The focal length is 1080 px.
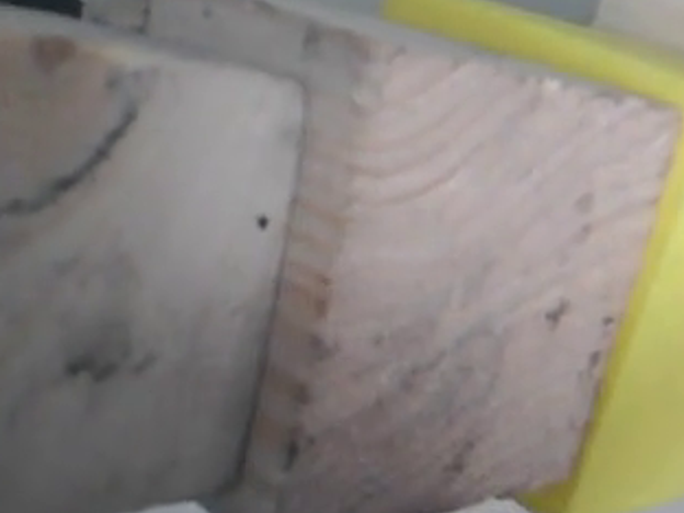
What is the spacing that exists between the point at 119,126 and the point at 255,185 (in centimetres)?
1.4

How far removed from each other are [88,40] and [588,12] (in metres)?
0.24

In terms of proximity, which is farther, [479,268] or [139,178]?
[479,268]

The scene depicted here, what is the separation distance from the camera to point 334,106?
9.4 centimetres

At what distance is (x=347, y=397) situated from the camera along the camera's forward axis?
0.10m

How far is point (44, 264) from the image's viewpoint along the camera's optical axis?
83 mm

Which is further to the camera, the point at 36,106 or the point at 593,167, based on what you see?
the point at 593,167

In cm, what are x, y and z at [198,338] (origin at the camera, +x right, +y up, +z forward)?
(-1.2, -0.7, 9.5)

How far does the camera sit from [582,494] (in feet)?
0.44

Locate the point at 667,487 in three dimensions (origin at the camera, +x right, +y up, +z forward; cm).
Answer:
(4.6, -3.3, 14.9)

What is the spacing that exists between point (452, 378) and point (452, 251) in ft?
0.05

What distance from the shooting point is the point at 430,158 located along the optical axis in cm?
9.8

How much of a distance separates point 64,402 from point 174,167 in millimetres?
21

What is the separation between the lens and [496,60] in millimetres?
106

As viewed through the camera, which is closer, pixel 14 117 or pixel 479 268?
pixel 14 117

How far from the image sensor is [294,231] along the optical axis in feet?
0.32

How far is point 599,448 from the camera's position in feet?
0.43

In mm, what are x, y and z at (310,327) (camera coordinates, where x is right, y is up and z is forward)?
(-3, -6, 97)

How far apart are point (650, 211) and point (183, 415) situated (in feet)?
0.20

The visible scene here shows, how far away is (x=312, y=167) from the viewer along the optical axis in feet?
0.31
